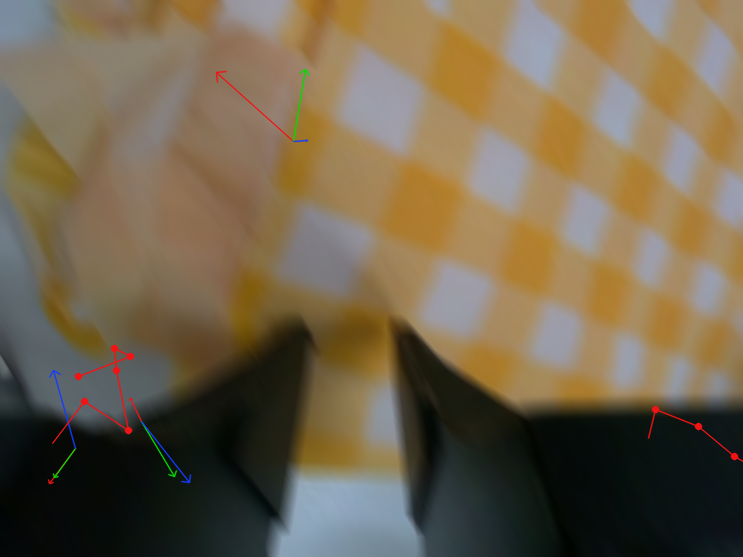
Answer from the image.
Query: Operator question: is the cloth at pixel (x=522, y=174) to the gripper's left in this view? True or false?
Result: False
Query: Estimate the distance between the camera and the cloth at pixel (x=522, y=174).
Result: Roughly 173 millimetres
